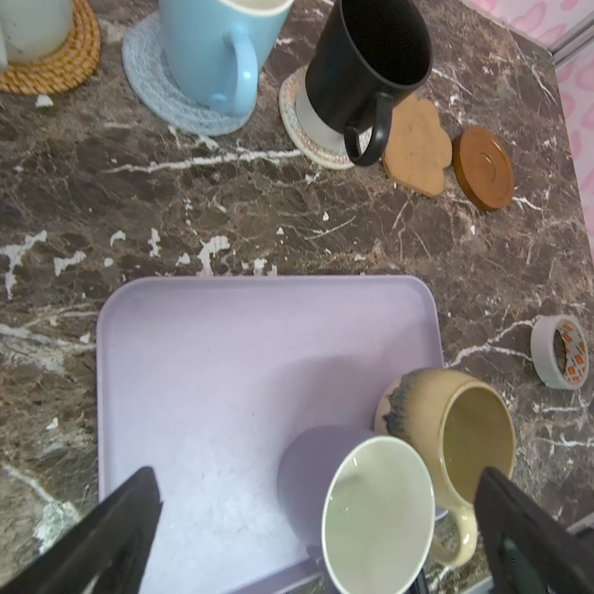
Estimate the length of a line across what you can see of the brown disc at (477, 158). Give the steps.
Physical size: about 10.9 cm
Endpoints: (464, 130), (502, 208)
Apparent size = sqrt((502 - 464)^2 + (208 - 130)^2) = 87 px
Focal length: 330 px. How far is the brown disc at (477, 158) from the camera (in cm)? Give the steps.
Distance = focal length * physical size / apparent size = 330 * 10.9 / 87 = 41.3 cm
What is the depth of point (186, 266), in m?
0.263
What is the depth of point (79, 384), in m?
0.220
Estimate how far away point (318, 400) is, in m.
0.291
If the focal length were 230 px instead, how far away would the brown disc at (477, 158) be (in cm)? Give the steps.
Distance = focal length * physical size / apparent size = 230 * 10.9 / 87 = 28.8 cm
